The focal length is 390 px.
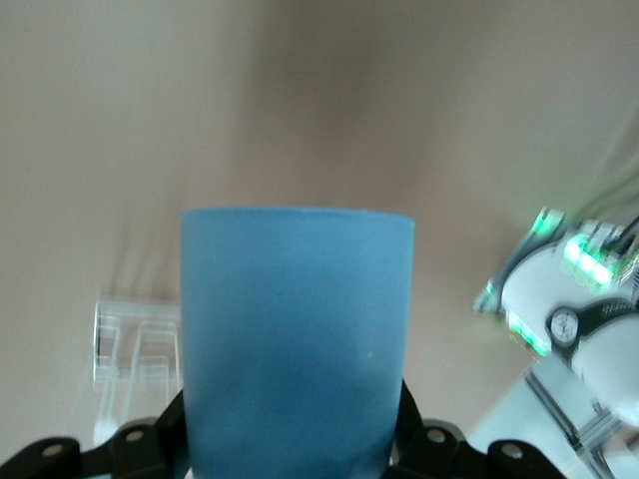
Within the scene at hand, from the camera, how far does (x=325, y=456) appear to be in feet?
0.371

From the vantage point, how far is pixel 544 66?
1.364ft

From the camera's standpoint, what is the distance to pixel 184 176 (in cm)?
39.0

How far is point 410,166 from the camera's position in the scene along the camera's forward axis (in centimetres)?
44.7

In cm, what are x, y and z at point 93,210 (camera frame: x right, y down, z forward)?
(-23.1, -3.4, 38.6)

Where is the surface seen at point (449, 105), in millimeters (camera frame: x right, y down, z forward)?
(137, -149, 415)

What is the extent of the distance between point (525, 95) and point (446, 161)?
10.9 centimetres

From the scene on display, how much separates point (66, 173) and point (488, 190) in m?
0.474

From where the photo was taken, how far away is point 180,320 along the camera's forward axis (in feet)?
1.628

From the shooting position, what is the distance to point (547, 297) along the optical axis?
21.91 inches

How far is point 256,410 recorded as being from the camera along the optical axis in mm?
111

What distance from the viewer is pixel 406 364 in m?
0.680

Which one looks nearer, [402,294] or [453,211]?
[402,294]

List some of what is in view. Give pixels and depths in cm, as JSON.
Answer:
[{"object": "blue cup", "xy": [298, 340], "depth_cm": 10.9}]

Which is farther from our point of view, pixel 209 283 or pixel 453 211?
pixel 453 211

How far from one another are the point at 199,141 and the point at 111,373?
1.155 feet

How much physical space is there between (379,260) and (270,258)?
3.3 cm

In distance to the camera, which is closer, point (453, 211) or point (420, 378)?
point (453, 211)
